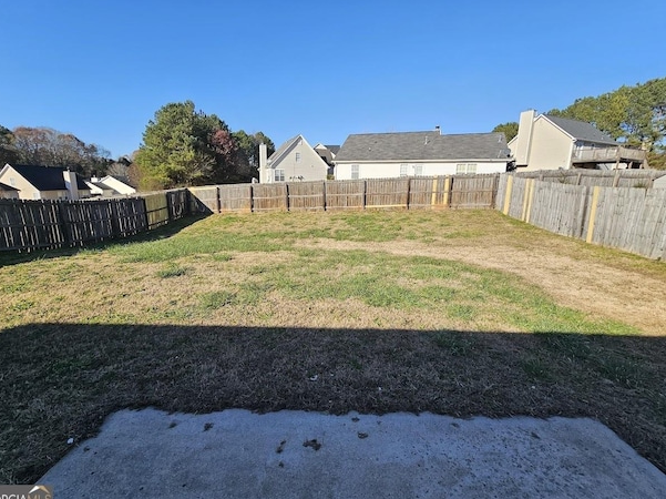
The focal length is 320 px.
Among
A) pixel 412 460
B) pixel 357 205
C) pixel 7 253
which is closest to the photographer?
pixel 412 460

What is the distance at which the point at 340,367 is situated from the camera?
315 centimetres

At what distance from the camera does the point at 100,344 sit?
11.9 feet

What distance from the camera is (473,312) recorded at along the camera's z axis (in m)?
4.47

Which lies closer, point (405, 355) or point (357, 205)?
point (405, 355)

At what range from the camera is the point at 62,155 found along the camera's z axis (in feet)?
176

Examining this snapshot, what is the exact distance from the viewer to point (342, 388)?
2826 millimetres

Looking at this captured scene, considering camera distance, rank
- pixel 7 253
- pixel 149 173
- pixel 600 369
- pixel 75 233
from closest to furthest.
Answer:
pixel 600 369 < pixel 7 253 < pixel 75 233 < pixel 149 173

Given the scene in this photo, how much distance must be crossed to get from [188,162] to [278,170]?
27.7ft

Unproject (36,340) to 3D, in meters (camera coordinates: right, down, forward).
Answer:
(-3.48, 1.07, 3.69)

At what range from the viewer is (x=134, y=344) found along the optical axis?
11.9 ft

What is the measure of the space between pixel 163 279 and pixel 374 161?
20796mm

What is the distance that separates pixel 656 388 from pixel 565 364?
2.16ft

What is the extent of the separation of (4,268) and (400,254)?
8.93 m

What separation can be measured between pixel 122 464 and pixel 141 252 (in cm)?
765

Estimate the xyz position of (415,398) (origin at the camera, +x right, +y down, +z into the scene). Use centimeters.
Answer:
(69, 126, 270)

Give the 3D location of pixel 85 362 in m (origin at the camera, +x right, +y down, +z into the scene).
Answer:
(-2.56, 1.16, 3.27)

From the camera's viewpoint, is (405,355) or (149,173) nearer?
(405,355)

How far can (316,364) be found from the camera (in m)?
3.20

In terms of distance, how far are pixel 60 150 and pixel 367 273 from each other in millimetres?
68553

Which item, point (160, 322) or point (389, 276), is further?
point (389, 276)

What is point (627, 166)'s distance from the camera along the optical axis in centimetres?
2876

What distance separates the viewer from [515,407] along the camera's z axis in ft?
8.57
